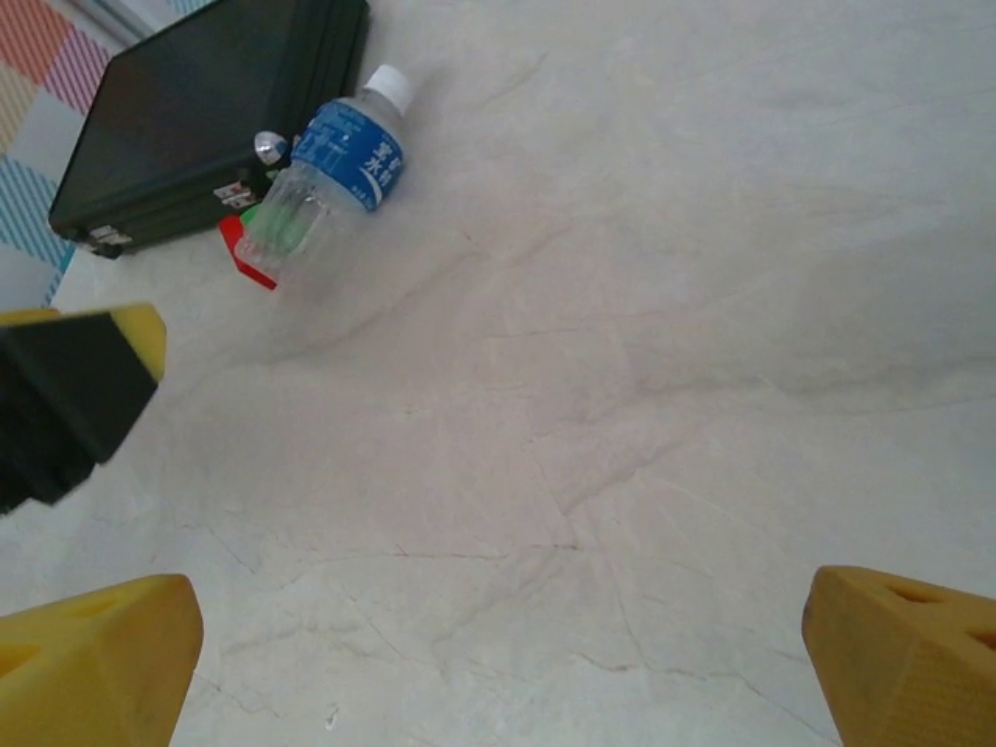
1. The gripper should point straight at the bottle. How far must it move in each in-plane direction?
Left: 0.093 m / up: 0.025 m.
2. How much does the wrist need to advance for the fingertips to be even with the bottle?
0.337 m.
